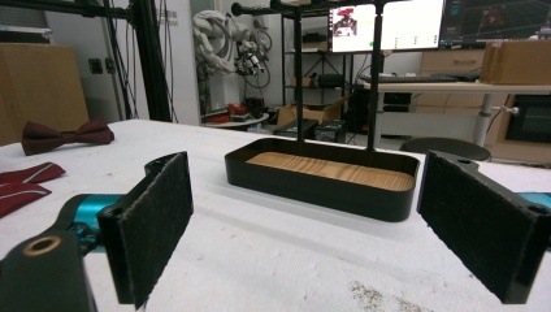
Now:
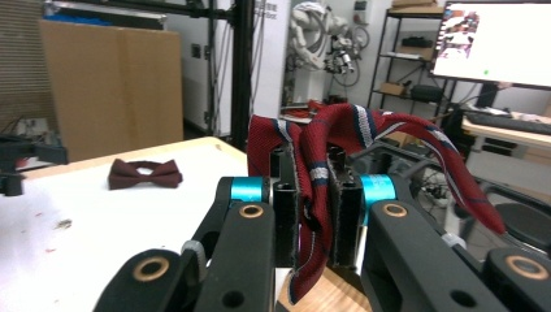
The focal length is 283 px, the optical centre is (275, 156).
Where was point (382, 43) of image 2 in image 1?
[284, 43]
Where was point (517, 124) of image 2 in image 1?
[403, 78]
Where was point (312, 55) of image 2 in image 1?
[221, 59]
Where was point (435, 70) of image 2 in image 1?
[333, 49]
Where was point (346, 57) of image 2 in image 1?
[254, 59]
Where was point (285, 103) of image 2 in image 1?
[204, 111]
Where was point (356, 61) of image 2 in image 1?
[264, 63]
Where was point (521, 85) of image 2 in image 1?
[399, 50]
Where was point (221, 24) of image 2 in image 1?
[121, 24]
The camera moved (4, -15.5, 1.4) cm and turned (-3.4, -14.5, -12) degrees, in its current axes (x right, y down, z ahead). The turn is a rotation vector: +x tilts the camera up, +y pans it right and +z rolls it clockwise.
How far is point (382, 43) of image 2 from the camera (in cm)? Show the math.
In image 1: (284, 43)
Lens distortion: small
With the camera's turn undone = (284, 43) rotated by (3.4, 14.5, 12) degrees = (386, 29)
Parallax in y = 29 - 43 = -14 px
Pixels from centre = 29 - 156 = -127 px
Depth = (focal length * move down - pixels from centre * move ahead) / parallax = (283 * (-15.5) - (-127) * 1.4) / (-14) = (-4386.5 - (-177.8)) / (-14) = -4208.7 / (-14) = 300.6 cm
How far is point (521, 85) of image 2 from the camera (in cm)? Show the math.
In image 1: (399, 50)
Lens distortion: small
With the camera's turn undone = (399, 50) rotated by (3.4, 14.5, 12) degrees = (529, 52)
Parallax in y = 52 - 85 = -33 px
Pixels from centre = 52 - 156 = -104 px
Depth = (focal length * move down - pixels from centre * move ahead) / parallax = (283 * (-15.5) - (-104) * 1.4) / (-33) = (-4386.5 - (-145.6)) / (-33) = -4240.9 / (-33) = 128.5 cm
